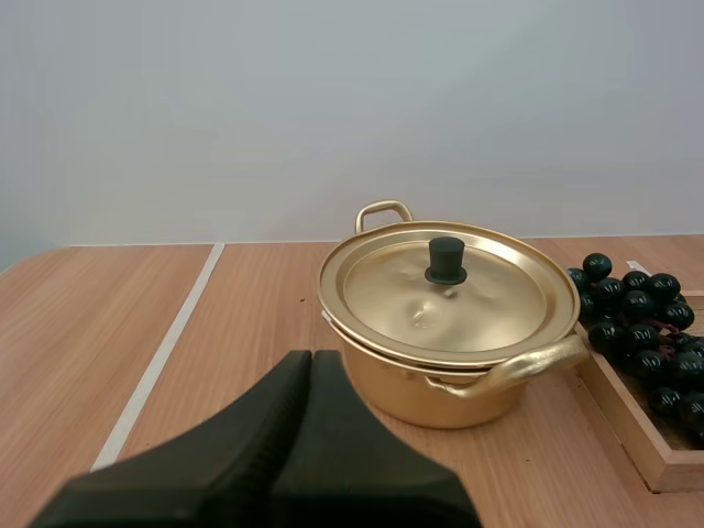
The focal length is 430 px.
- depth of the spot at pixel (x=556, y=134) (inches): 17
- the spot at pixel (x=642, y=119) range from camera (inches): 17
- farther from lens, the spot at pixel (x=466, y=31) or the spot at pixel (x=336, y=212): spot at pixel (x=336, y=212)
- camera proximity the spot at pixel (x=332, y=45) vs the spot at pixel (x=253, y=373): spot at pixel (x=253, y=373)
